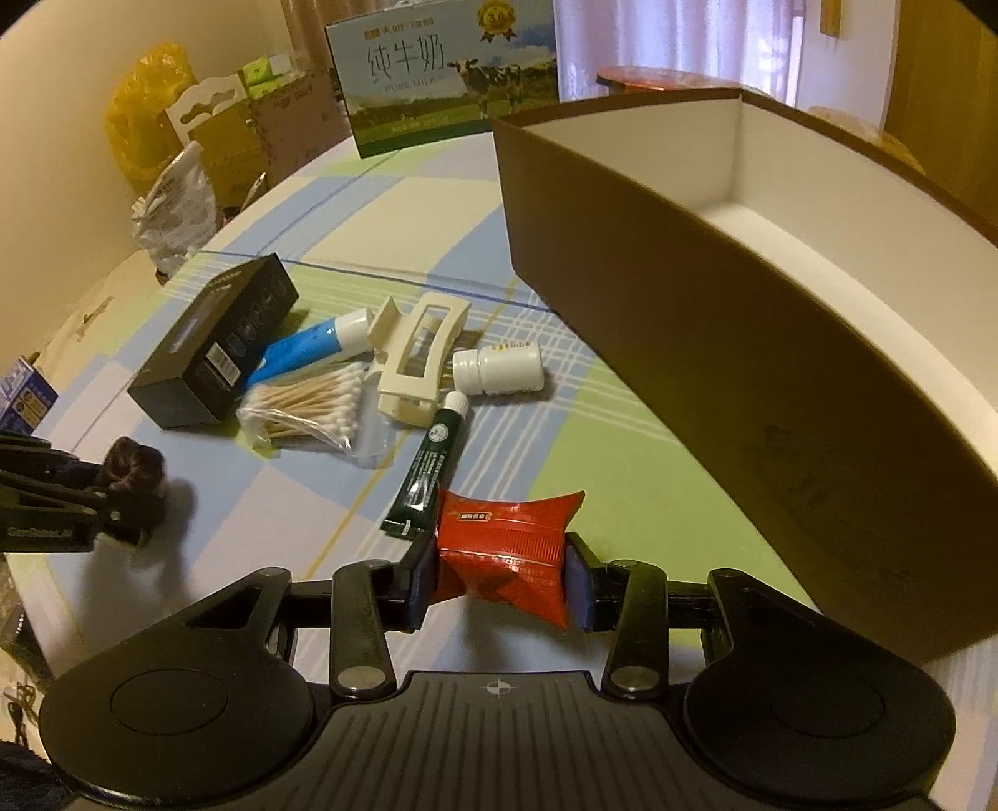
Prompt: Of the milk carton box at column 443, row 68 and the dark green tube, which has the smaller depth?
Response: dark green tube

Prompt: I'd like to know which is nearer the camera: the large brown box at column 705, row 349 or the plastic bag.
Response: large brown box

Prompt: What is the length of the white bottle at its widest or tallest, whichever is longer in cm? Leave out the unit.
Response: 4.8

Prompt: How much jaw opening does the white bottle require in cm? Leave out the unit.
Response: 2.7

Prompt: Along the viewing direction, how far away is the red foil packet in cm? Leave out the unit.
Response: 13.1

